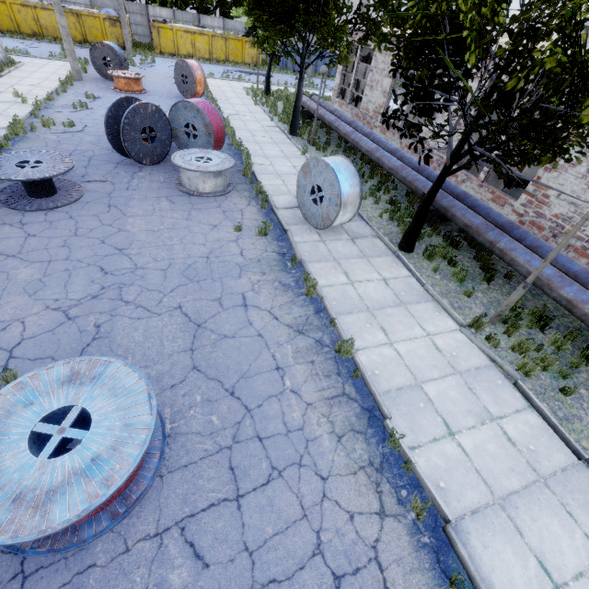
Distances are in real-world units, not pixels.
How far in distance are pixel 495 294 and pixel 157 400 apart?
883cm

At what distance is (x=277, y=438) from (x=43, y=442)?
3.05 meters

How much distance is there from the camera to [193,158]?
1011 centimetres

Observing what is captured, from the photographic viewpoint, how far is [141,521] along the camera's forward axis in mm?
3678

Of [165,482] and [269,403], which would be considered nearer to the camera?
[165,482]

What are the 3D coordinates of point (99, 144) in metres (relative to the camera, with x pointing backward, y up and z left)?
(-12.09, 6.18, 7.99)

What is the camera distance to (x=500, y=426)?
533cm

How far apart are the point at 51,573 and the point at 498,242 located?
10.7 meters

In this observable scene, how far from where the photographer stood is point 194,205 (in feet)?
31.3

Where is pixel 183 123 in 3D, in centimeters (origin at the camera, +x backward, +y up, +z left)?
(-1155, 670, 435)

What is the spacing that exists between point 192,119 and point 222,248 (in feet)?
21.8

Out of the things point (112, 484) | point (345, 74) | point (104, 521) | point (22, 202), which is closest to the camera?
point (112, 484)

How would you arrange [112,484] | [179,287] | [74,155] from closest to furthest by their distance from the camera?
1. [112,484]
2. [179,287]
3. [74,155]

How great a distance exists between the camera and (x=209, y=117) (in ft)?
36.6

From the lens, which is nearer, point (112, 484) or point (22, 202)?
point (112, 484)

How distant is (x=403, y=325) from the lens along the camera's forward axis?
271 inches

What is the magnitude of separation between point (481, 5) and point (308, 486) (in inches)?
309

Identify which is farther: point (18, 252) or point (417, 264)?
point (417, 264)

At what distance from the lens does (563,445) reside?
5230 millimetres

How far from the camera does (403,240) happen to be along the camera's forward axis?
9.14 meters

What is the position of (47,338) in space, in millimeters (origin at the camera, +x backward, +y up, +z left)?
(-5336, -792, 4477)

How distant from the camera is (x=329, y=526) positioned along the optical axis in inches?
154

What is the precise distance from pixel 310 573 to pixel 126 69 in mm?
27609
